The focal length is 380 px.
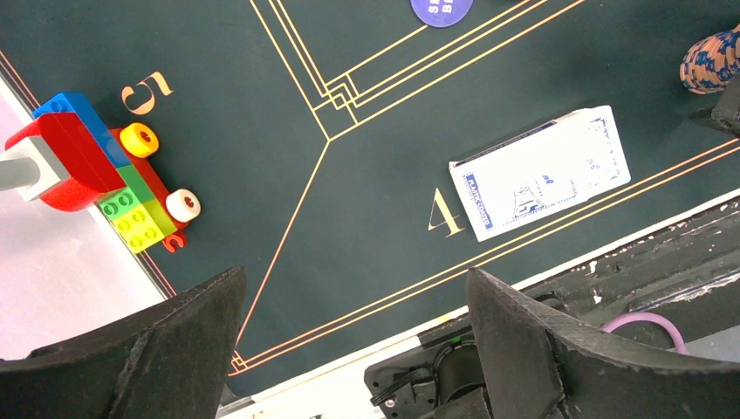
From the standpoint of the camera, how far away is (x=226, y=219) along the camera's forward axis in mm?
342

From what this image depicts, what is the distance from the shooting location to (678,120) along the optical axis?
28.9cm

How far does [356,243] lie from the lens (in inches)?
13.33

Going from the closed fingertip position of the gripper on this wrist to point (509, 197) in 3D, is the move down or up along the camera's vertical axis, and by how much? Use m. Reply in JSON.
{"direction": "up", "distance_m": 0.036}

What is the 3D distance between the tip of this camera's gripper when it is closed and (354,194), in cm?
18.3

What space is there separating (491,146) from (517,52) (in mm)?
73

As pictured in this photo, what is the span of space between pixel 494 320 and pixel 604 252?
26.4 centimetres

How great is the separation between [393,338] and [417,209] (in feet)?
0.429

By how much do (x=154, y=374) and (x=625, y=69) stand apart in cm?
34.4

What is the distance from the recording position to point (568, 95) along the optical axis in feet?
0.954

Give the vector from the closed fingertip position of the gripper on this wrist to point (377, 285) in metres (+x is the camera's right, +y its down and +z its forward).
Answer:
(0.009, 0.044, 0.200)

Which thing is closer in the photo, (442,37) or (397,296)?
(442,37)

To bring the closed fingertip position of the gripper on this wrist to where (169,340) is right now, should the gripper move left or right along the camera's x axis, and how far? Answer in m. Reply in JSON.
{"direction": "left", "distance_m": 0.042}

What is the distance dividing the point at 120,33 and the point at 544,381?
1.244 ft

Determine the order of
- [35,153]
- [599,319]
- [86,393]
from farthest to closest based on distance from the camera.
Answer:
[599,319] > [35,153] > [86,393]

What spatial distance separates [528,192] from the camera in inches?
11.61

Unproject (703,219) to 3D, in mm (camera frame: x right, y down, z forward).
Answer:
(273, 6, 308)

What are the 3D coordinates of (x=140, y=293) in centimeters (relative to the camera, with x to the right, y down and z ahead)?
(-23.7, 8.2, 37.4)

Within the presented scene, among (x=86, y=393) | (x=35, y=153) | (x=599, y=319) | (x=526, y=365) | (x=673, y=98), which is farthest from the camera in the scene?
(x=599, y=319)

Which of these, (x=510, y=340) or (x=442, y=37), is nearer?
(x=510, y=340)

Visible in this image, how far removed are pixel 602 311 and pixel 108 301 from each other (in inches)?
18.71

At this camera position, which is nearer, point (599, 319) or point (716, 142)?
point (716, 142)

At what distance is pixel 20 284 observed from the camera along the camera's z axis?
320mm

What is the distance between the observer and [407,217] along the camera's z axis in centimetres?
32.8

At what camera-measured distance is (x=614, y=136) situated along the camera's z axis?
280 mm

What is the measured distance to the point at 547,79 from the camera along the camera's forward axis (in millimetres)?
289

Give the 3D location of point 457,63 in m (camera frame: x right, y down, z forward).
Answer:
(0.064, -0.116, 0.291)
